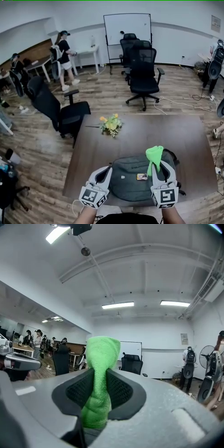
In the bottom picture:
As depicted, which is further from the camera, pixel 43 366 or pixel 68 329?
pixel 68 329

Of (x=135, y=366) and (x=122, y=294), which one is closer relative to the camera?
(x=135, y=366)

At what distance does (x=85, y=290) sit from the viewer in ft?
7.633

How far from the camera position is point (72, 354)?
3.510 meters

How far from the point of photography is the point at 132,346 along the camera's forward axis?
3033 mm

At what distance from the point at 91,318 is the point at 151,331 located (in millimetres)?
3284

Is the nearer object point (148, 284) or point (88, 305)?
point (148, 284)

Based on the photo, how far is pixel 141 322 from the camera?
3.437 metres

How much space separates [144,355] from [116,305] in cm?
249.3

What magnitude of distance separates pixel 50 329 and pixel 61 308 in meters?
5.425

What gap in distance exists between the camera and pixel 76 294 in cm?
249.0

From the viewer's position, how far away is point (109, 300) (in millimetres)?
2768

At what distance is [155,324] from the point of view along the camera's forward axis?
321.6cm

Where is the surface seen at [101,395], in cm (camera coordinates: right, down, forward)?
(-1.4, 9.6, 9.1)

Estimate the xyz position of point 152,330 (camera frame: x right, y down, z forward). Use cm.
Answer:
(195.6, -25.8, 319.9)

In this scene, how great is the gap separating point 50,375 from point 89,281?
141.81 inches

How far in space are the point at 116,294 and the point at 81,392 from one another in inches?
120.75

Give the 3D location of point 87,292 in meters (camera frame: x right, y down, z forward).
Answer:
(-0.978, -1.822, 2.468)

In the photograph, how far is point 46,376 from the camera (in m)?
1.406

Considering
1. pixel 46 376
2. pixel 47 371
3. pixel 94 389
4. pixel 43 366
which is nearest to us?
pixel 94 389

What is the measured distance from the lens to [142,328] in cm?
334.6

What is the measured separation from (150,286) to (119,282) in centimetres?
111.2

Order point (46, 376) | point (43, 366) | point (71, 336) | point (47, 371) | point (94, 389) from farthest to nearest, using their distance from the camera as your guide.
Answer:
point (71, 336)
point (43, 366)
point (47, 371)
point (46, 376)
point (94, 389)
